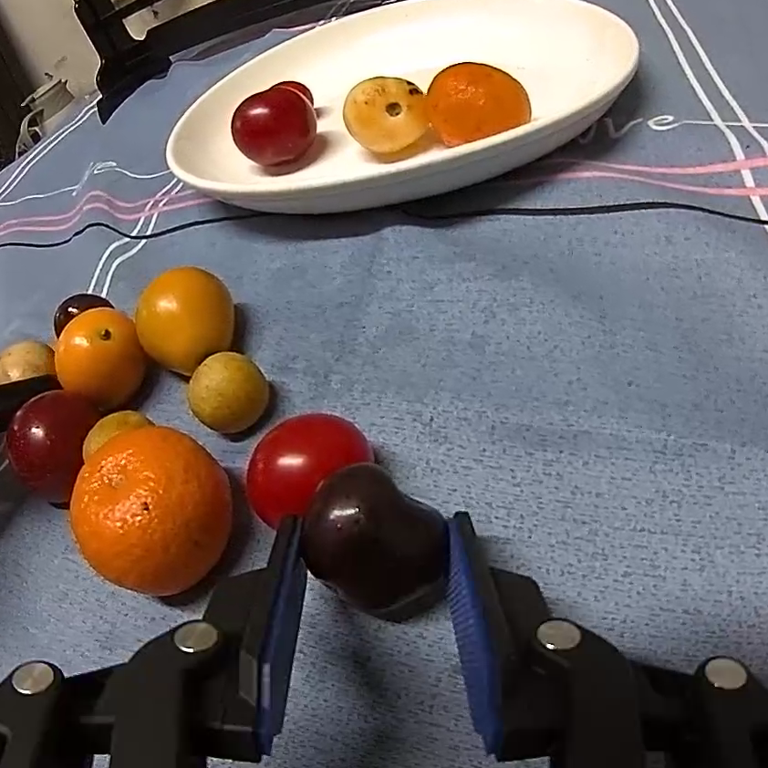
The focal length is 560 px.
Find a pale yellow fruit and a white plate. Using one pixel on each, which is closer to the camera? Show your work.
Pale yellow fruit: at (227, 388), depth: about 16.2 cm
White plate: at (571, 54), depth: about 26.2 cm
Comparison: 16.2 < 26.2
Closer: pale yellow fruit
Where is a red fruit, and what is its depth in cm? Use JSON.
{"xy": [49, 429], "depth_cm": 16.2}
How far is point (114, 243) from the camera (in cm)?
28.3
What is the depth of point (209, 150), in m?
0.284
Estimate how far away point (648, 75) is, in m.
0.234
